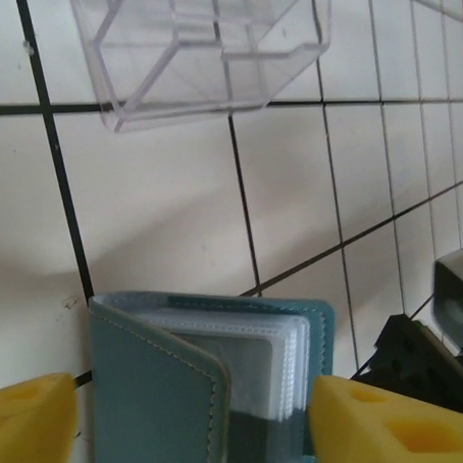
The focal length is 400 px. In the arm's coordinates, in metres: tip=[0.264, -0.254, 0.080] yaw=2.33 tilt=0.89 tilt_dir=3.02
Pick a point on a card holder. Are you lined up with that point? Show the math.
Card holder: at (204, 377)
Going straight down, the gripper lands at: (192, 393)
Offset right in the picture ≈ 0.001 m
Offset up in the picture ≈ 0.003 m
Picture right, in the arm's axes = (cos(yaw), sin(yaw)) = (cos(2.33), sin(2.33)) = (-0.688, 0.725)
Picture up, in the arm's axes = (-sin(yaw), cos(yaw)) = (-0.725, -0.688)
Move = offset right × picture right + offset up × picture up = 0.001 × (-0.688, 0.725) + 0.003 × (-0.725, -0.688) = (-0.003, -0.001) m
New position = tip + move = (0.264, -0.254) + (-0.003, -0.001) = (0.261, -0.255) m
Distance to move = √((-0.003)² + (-0.001)²) = 0.003 m
Lined up (within 0.02 m)? 0.003 < 0.02, so yes
